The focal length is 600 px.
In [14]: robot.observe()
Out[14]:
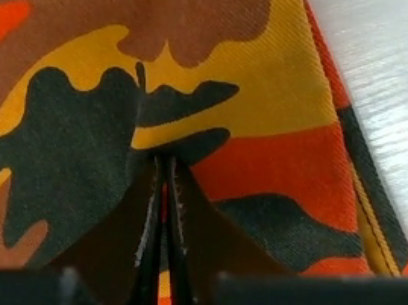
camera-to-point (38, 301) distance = 35 mm
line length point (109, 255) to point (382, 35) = 78 mm
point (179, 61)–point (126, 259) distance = 59 mm
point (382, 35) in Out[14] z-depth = 130 mm
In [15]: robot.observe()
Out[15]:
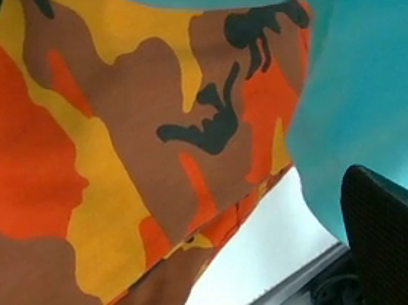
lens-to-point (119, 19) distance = 378 mm
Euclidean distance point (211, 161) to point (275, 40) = 121 mm
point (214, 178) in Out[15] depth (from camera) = 445 mm
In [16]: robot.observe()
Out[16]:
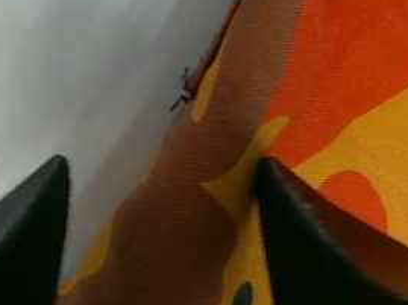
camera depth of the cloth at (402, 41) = 151 mm
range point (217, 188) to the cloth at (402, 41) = 61 mm
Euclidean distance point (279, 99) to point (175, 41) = 41 mm
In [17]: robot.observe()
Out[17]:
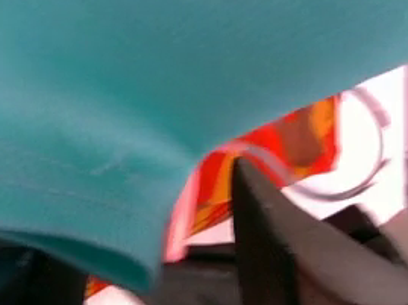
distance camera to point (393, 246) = 292 mm
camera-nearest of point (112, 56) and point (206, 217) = point (112, 56)
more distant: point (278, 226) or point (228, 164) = point (228, 164)
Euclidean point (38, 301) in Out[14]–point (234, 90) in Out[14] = 104 mm
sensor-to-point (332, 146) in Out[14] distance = 139 mm
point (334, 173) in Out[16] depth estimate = 166 mm
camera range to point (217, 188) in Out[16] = 137 mm
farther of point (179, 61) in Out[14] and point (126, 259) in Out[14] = point (179, 61) in Out[14]
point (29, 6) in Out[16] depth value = 149 mm
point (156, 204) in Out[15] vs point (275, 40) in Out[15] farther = point (275, 40) in Out[15]
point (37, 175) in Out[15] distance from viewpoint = 324 mm
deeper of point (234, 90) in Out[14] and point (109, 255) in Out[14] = point (234, 90) in Out[14]
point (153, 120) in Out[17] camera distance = 95 mm
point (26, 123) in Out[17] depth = 91 mm
